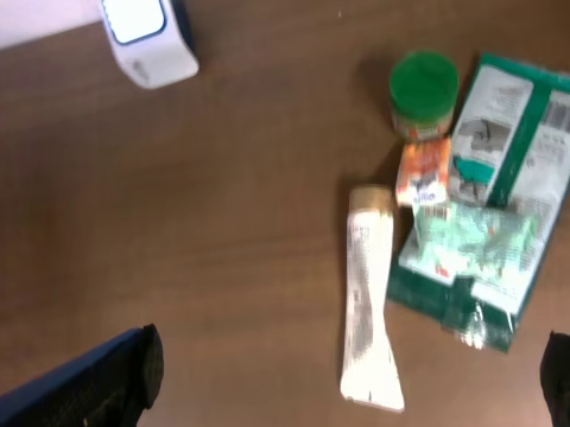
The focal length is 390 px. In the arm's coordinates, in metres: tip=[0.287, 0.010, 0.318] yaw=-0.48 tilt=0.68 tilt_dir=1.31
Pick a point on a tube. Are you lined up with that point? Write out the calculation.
Tube: pixel (371, 386)
Where the gripper would land, going straight down: (395, 316)
Offset right in the picture ≈ -0.027 m
Offset up in the picture ≈ -0.070 m
Picture right, in the arm's axes = (cos(yaw), sin(yaw)) = (cos(-0.48), sin(-0.48)) = (0.887, -0.462)
Picture up, in the arm's axes = (-sin(yaw), cos(yaw)) = (0.462, 0.887)
Move = offset right × picture right + offset up × picture up = -0.027 × (0.887, -0.462) + (-0.070) × (0.462, 0.887) = (-0.056, -0.050) m
Goal = tip + move = (0.287, 0.010) + (-0.056, -0.050) = (0.231, -0.040) m
Distance to move = √((-0.056)² + (-0.050)²) = 0.075 m
Lined up (within 0.02 m)? 0.075 ≥ 0.02, so no
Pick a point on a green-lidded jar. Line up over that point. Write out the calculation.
Green-lidded jar: pixel (423, 76)
Where the gripper would land, going straight down: (395, 316)
Offset right in the picture ≈ 0.035 m
Offset up in the picture ≈ 0.229 m
Picture right, in the arm's axes = (cos(yaw), sin(yaw)) = (cos(-0.48), sin(-0.48)) = (0.887, -0.462)
Picture up, in the arm's axes = (-sin(yaw), cos(yaw)) = (0.462, 0.887)
Move = offset right × picture right + offset up × picture up = 0.035 × (0.887, -0.462) + 0.229 × (0.462, 0.887) = (0.137, 0.187) m
Goal = tip + move = (0.287, 0.010) + (0.137, 0.187) = (0.424, 0.197) m
Distance to move = √(0.137² + 0.187²) = 0.232 m
Lined up before the move (within 0.02 m)? 0.232 ≥ 0.02, so no
